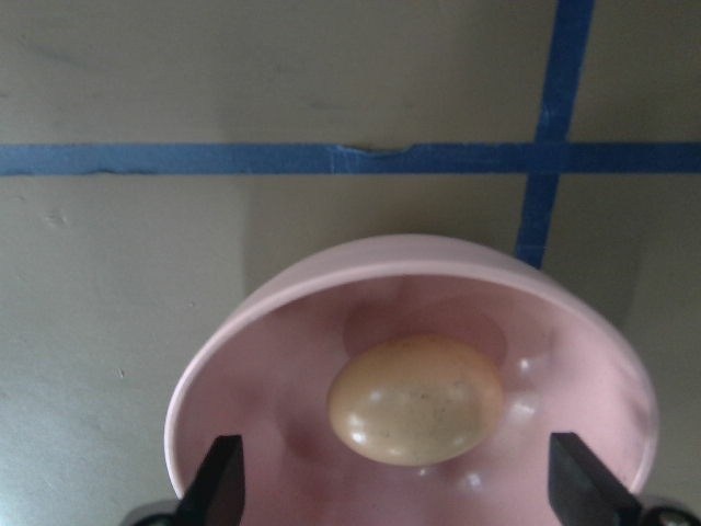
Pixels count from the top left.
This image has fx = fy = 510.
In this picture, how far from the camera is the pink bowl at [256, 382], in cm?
About 17.2 centimeters from the camera.

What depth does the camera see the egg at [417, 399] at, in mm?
Somewhere near 165 millimeters.

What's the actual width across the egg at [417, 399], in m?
0.061 meters, roughly.

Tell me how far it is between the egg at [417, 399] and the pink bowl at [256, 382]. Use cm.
Best guess: 5.4 centimeters.

